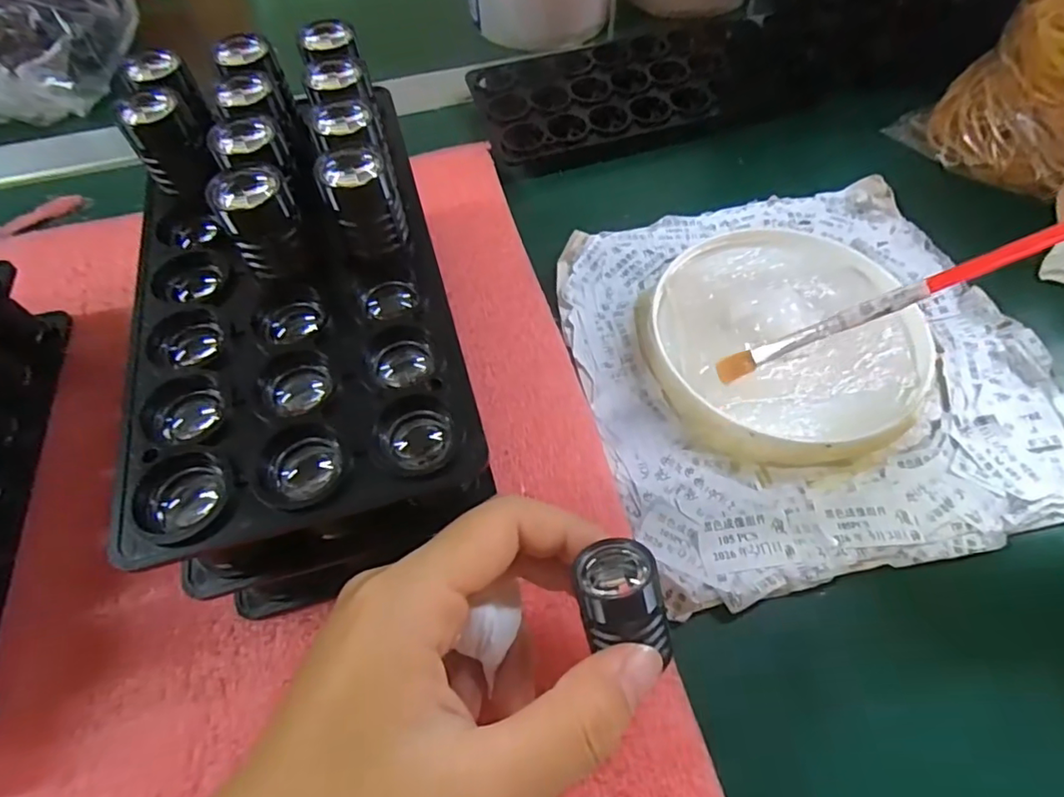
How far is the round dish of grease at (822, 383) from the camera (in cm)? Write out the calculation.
Endpoints: (642, 350), (936, 350)
Real size ~ 13.5 cm
Size in the image = 936 - 642 = 294 px
Focal length ~ 560 px
Depth = focal length * real size / size in the image = 560 * 13.5 / 294 = 25.7 cm
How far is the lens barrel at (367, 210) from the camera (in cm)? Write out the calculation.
Endpoints: (343, 149), (380, 258)
Real size ~ 3.8 cm
Size in the image = sqrt((380 - 343)**2 + (258 - 149)**2) = 115 px
Depth = focal length * real size / size in the image = 560 * 3.8 / 115 = 18.5 cm
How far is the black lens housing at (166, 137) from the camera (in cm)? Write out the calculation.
Endpoints: (134, 92), (200, 199)
Real size ~ 4.5 cm
Size in the image = sqrt((200 - 134)**2 + (199 - 92)**2) = 126 px
Depth = focal length * real size / size in the image = 560 * 4.5 / 126 = 20.0 cm
